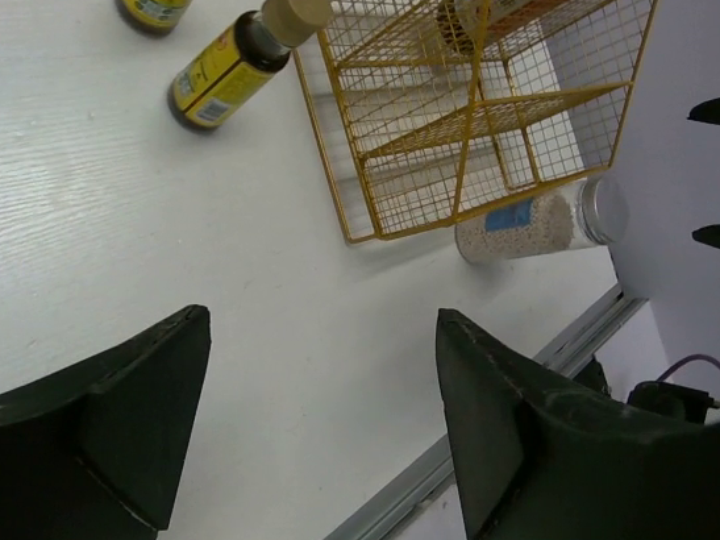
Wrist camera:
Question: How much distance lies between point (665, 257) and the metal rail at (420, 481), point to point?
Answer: approximately 20.5 in

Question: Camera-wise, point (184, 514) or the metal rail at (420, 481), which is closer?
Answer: point (184, 514)

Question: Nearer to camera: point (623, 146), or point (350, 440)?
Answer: point (350, 440)

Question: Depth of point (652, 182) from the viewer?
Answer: approximately 28.8 in

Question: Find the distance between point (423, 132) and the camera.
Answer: approximately 14.9 in

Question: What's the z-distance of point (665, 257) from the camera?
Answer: approximately 29.8 in

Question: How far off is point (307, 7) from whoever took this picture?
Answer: approximately 10.1 in

